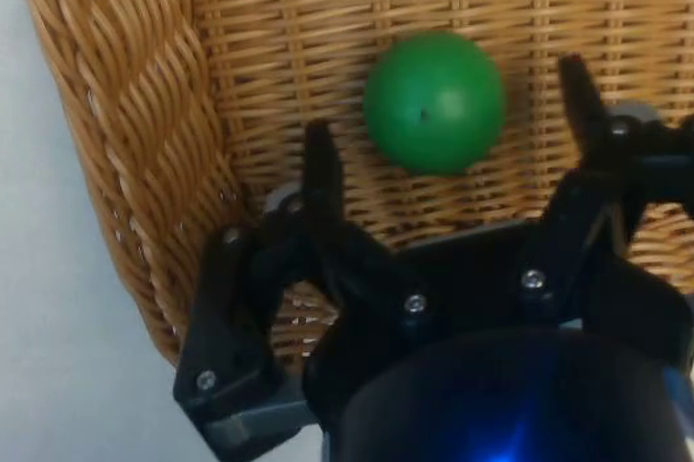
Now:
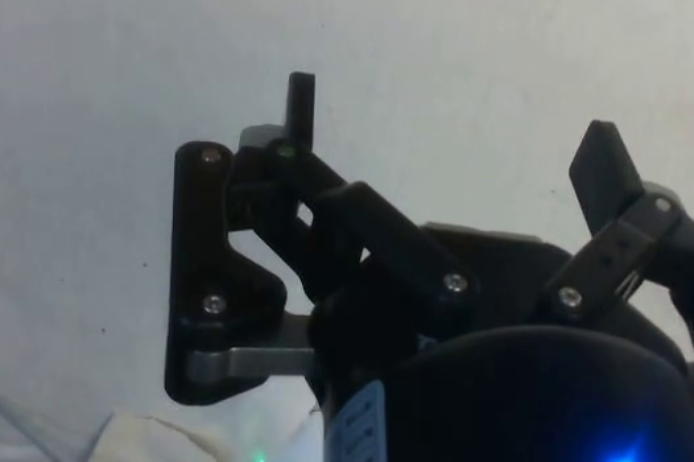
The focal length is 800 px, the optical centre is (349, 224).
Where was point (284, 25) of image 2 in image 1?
out of view
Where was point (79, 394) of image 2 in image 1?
out of view
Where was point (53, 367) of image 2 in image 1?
out of view
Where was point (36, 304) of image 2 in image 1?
out of view
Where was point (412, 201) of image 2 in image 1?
out of view
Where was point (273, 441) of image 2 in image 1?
out of view
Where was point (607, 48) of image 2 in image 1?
out of view
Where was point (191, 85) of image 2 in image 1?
out of view
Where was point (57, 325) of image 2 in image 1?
out of view
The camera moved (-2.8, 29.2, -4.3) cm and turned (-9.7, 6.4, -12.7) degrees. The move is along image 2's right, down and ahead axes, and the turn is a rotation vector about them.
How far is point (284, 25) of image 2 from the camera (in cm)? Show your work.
Same point in image 1: out of view, so can't triangulate
Depth ≈ 52.0 cm
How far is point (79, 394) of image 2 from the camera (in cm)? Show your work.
Same point in image 1: out of view, so can't triangulate
Depth ≈ 73.9 cm
